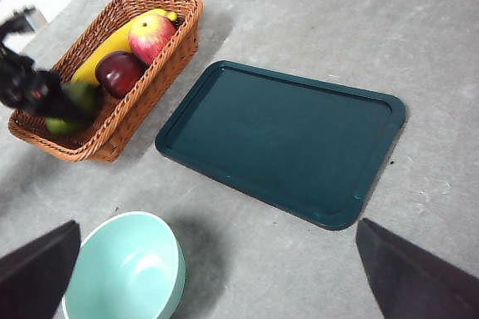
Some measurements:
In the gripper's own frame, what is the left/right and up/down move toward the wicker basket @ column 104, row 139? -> 135 mm left and 89 mm down.
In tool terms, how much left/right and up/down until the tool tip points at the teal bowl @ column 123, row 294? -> 97 mm left and 212 mm down.
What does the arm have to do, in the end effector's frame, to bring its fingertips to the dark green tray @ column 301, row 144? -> 90 mm right, 79 mm down and 276 mm forward.
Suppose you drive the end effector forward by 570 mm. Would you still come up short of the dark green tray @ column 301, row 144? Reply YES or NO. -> NO.
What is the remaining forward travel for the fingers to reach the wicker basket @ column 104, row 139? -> Approximately 314 mm.
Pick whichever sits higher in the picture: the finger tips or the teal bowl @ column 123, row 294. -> The finger tips.
